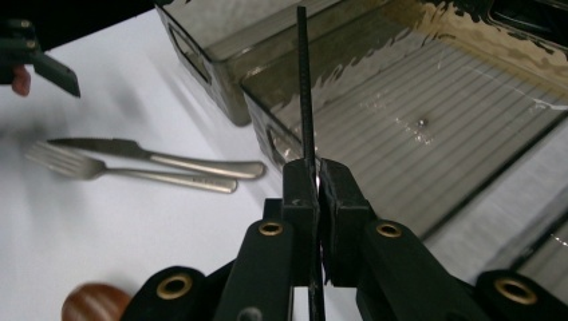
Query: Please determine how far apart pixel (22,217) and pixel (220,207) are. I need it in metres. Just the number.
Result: 0.178
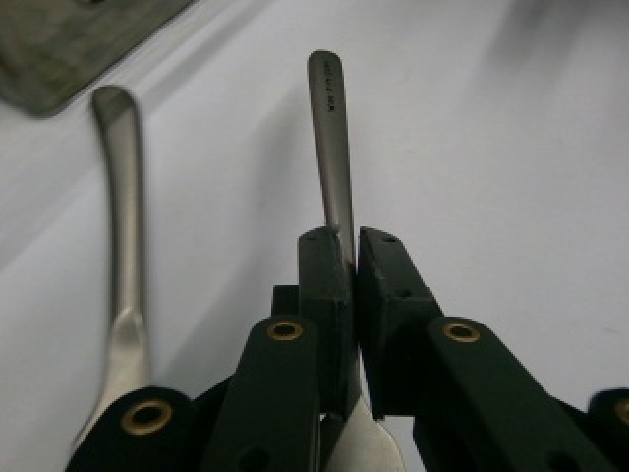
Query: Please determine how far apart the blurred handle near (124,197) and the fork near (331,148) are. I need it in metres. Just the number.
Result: 0.081
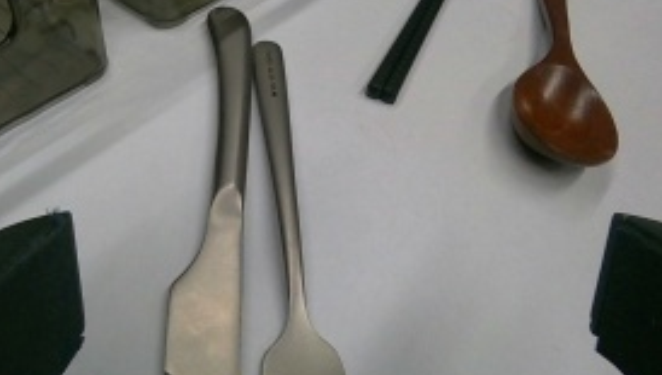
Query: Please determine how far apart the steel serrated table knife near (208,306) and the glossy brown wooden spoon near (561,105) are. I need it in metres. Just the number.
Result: 0.155
